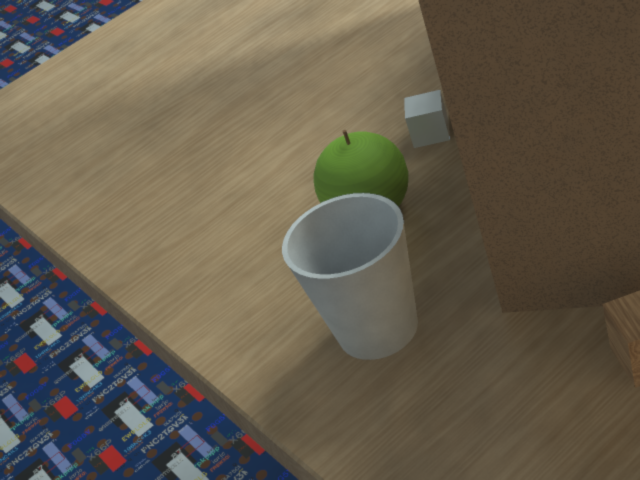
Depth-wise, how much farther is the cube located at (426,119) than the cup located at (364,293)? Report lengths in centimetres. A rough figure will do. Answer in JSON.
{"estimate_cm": 17}
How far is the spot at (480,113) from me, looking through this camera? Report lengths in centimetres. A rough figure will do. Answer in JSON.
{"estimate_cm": 50}
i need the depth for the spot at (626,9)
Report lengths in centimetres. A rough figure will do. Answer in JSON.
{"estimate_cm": 45}
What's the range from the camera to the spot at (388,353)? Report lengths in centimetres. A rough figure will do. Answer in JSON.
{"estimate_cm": 59}
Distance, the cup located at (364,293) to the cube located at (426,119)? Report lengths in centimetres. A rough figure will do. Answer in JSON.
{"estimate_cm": 21}
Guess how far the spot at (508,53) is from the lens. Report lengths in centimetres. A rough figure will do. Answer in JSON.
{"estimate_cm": 47}
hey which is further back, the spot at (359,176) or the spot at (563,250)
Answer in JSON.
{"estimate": "spot at (359,176)"}
